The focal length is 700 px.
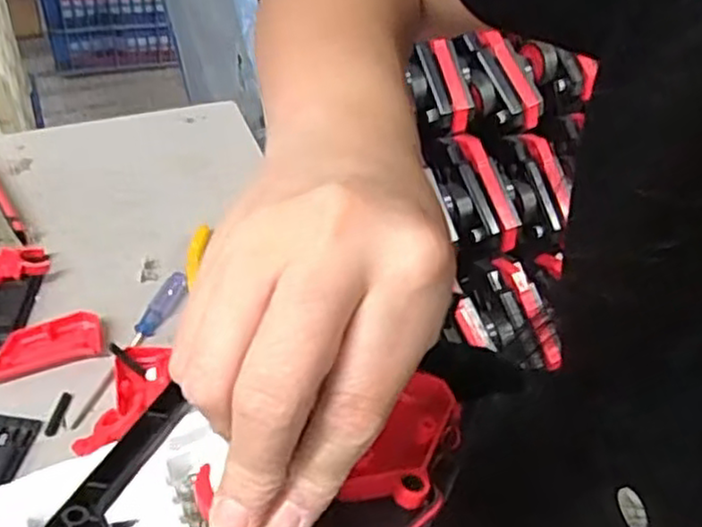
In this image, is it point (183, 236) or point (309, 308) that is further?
point (183, 236)

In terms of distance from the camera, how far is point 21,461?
384mm

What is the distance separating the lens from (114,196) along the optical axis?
0.542 meters

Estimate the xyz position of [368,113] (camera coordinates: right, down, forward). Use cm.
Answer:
(0.6, -5.2, 24.3)

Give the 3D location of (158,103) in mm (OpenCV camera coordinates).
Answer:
(-568, -474, 2092)

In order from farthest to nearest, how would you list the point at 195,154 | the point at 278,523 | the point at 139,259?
1. the point at 195,154
2. the point at 139,259
3. the point at 278,523

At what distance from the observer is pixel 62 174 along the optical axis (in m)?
0.560

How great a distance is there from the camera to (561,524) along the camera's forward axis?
1.205 ft

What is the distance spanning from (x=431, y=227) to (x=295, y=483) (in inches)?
3.00

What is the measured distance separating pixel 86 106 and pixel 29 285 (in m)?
1.722

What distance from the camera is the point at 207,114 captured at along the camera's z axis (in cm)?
63.4

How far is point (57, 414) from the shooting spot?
15.94 inches

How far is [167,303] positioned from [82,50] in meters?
1.752

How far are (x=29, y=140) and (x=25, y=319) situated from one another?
20.6 cm

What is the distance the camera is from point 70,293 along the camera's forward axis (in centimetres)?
47.3

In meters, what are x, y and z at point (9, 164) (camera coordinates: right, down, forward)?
(-0.271, -0.079, 0.566)

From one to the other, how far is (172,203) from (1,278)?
13.3 centimetres

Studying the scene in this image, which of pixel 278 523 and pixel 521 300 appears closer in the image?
pixel 278 523

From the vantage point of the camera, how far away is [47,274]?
1.582ft

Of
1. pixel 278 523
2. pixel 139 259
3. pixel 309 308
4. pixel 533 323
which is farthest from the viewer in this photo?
pixel 533 323

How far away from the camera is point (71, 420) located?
40.3 cm

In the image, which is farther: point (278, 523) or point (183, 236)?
point (183, 236)

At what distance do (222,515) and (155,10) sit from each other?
2013mm
